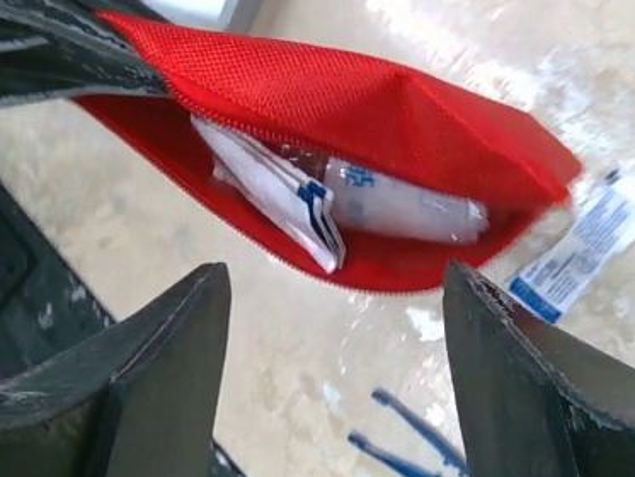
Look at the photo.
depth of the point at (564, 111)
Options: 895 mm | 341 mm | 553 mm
341 mm
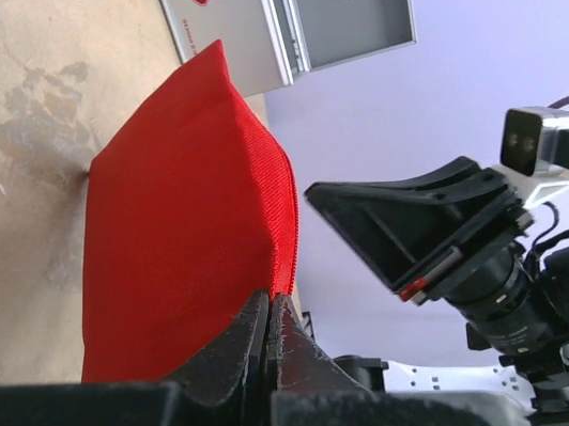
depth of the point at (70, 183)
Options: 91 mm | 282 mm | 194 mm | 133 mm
282 mm
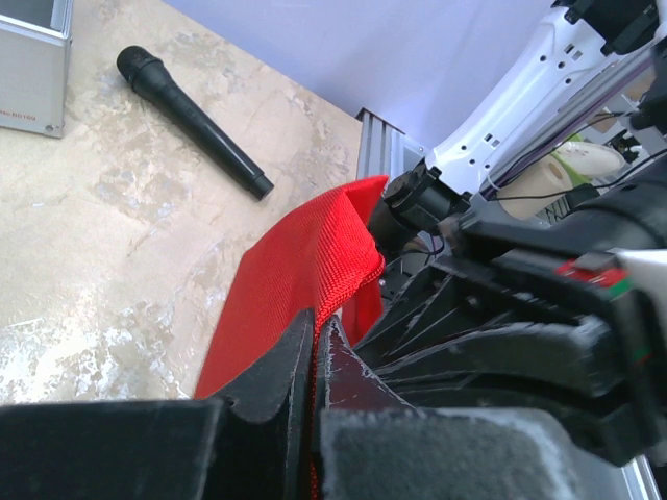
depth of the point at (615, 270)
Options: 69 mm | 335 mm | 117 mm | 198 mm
117 mm
